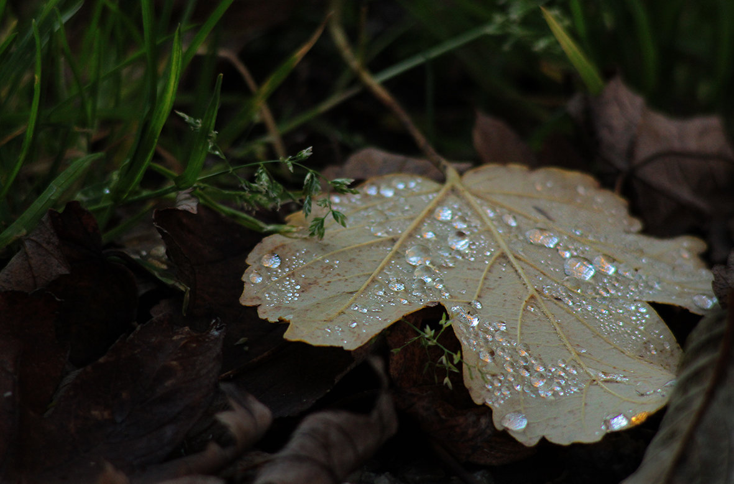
<question>Measure the maple leaf at column 501, row 289 to the small green plant sprout at column 432, row 341, straight line.</question>
<answer>Just about 2.2 cm.</answer>
<question>Please tell me the depth of the maple leaf at column 501, row 289 as seen from the camera.</question>
<answer>About 15.5 cm from the camera.</answer>
<question>Depth of the green grass blade at column 153, row 126 from the viewer?</question>
<answer>Close to 15.2 cm.</answer>
<question>Is the small green plant sprout at column 432, row 341 at less than 30 cm from the camera? Reply YES or NO.</question>
<answer>YES.</answer>
